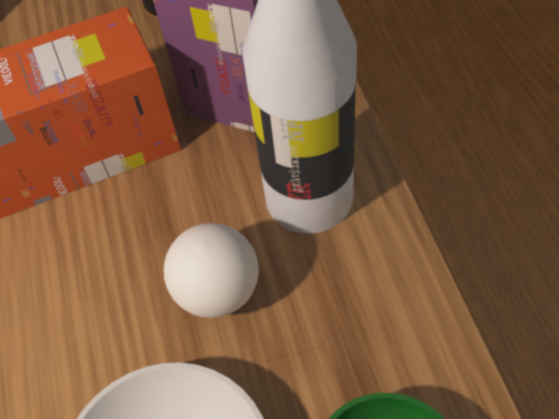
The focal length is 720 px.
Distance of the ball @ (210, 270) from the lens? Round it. 40 centimetres
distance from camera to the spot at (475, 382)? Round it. 41 centimetres
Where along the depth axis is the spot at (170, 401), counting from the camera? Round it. 41 centimetres
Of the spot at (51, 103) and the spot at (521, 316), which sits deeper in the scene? The spot at (521, 316)
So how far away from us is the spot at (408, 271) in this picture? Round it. 46 centimetres
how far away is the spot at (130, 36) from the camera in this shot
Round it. 46 centimetres
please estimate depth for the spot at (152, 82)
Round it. 46 centimetres
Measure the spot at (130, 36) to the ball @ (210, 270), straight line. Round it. 17 centimetres
